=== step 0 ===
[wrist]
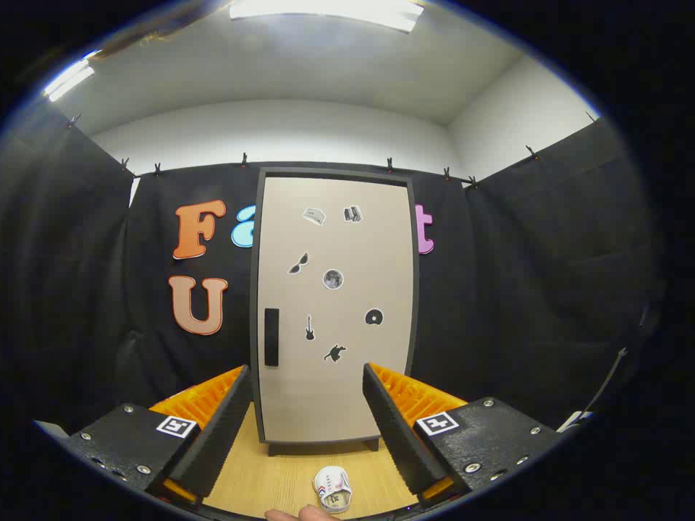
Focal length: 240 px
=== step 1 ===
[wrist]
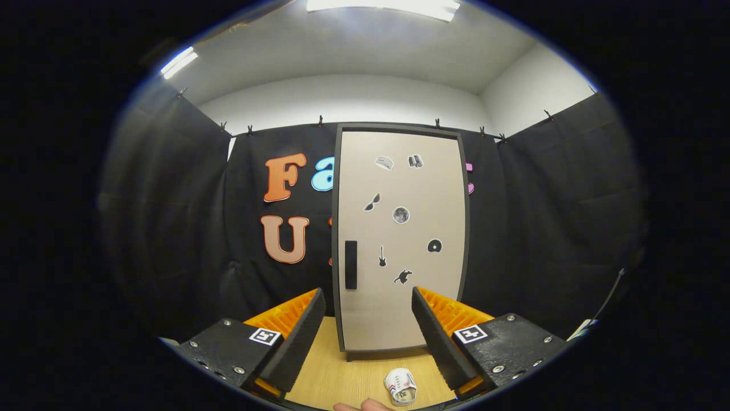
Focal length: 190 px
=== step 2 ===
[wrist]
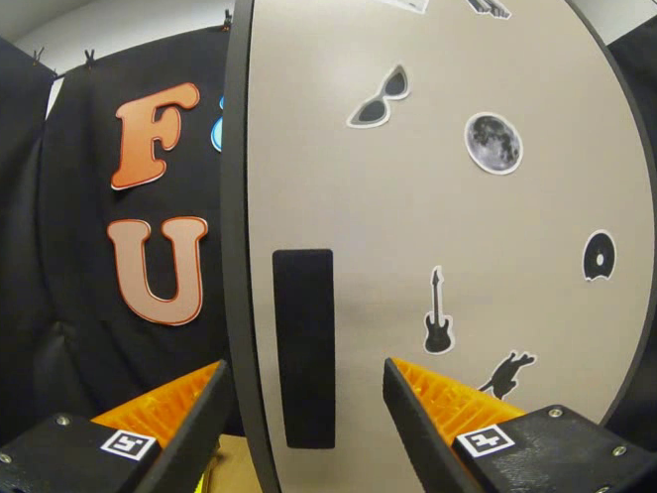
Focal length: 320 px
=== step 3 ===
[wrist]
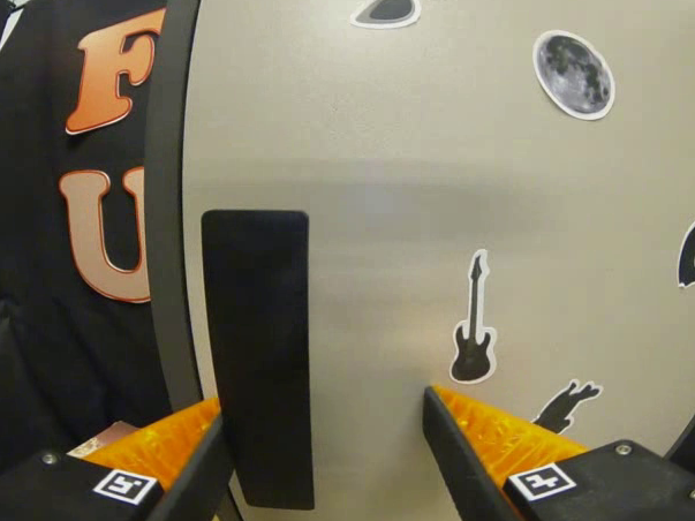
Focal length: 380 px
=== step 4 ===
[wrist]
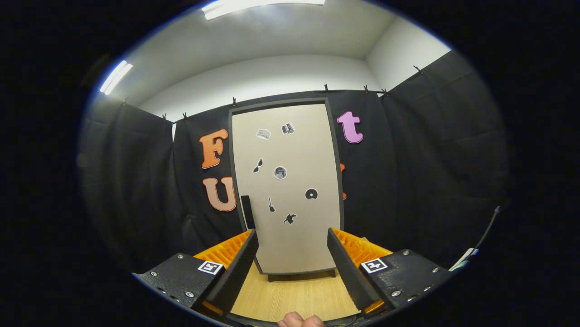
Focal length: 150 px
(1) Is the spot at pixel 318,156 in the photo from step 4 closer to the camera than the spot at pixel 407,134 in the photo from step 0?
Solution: Yes
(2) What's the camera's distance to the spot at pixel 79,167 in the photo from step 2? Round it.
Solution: 28 inches
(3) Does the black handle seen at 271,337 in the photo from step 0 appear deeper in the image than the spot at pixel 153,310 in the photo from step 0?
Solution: No
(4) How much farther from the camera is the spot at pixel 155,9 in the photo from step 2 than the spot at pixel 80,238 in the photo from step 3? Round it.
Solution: 8 inches
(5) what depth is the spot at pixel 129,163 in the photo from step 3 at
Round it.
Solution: 23 inches
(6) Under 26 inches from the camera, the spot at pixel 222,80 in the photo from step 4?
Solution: No
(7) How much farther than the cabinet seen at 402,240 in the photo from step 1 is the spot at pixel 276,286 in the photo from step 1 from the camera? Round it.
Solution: 19 inches
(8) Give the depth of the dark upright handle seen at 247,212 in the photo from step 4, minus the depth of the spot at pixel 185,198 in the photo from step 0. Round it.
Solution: -20 inches
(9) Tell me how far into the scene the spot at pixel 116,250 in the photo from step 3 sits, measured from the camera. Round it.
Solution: 24 inches
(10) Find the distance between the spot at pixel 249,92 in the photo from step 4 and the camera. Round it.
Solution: 48 inches
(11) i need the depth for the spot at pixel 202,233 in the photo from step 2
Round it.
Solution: 27 inches
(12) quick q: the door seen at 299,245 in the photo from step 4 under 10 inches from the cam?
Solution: No
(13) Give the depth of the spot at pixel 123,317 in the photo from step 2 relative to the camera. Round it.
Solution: 28 inches
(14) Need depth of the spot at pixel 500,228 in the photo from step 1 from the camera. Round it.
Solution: 40 inches
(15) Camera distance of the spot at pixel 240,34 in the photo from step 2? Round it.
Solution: 9 inches
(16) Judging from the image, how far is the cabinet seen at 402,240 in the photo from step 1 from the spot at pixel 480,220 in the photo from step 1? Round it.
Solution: 33 inches
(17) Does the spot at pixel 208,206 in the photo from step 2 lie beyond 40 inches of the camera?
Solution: No
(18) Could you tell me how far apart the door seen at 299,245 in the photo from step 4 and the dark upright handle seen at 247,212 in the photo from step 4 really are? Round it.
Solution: 9 inches
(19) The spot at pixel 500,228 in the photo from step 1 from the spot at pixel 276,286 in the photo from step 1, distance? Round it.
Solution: 57 inches
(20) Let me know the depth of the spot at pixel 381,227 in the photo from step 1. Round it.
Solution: 18 inches
